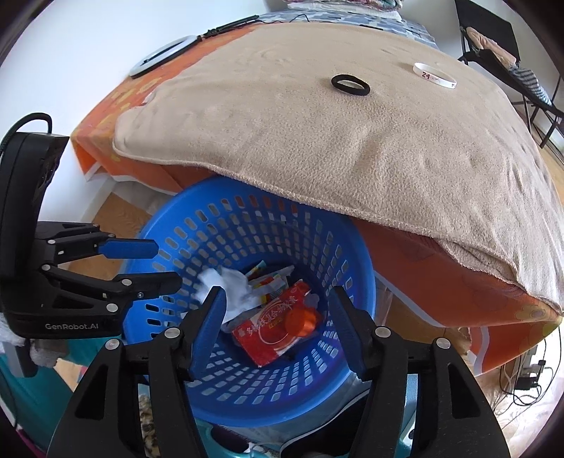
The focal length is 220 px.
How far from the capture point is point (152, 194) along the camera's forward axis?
597 mm

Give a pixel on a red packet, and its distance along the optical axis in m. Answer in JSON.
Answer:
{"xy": [267, 334], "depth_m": 0.323}

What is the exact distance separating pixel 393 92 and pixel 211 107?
0.202 metres

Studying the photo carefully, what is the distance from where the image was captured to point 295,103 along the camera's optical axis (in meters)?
0.181

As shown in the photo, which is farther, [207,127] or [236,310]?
[236,310]

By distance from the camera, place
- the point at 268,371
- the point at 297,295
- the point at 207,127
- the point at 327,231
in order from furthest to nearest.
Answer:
the point at 297,295 > the point at 268,371 > the point at 327,231 > the point at 207,127

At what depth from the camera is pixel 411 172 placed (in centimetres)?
13.2

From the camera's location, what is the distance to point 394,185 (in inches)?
5.15

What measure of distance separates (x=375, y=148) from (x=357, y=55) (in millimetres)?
230

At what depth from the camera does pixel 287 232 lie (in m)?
0.305

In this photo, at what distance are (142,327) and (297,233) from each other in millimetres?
225

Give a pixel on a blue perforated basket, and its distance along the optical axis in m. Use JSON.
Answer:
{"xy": [176, 254], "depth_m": 0.264}

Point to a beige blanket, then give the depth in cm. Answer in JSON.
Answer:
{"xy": [352, 140], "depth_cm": 15.0}

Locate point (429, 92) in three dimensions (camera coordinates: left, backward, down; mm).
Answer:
(-189, -175, -175)

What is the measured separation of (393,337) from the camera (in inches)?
2.69

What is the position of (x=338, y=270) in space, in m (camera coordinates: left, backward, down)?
(-0.069, -0.237, 0.041)

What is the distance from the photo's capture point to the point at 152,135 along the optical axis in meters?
0.204

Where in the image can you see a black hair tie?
(349, 84)

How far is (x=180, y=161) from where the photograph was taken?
176 millimetres

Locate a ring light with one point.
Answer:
[162,56]

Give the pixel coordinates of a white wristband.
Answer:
(434, 74)

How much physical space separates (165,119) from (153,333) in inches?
9.91

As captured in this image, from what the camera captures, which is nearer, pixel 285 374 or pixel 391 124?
pixel 391 124
